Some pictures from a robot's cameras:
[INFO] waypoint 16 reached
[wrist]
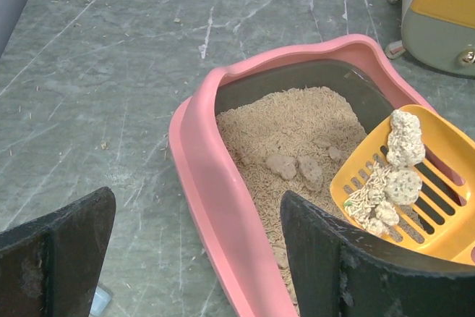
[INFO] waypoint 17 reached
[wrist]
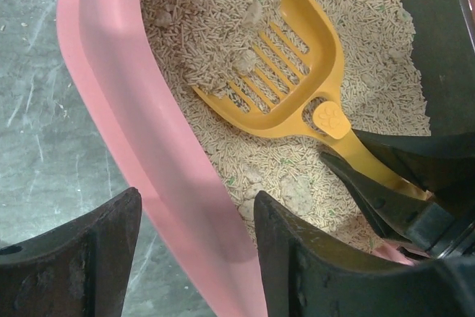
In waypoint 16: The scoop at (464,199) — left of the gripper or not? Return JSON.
{"result": false}
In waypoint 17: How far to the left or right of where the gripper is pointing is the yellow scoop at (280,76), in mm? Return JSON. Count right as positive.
{"right_mm": 62}
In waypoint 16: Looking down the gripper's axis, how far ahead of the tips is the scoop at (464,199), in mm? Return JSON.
{"result_mm": 51}
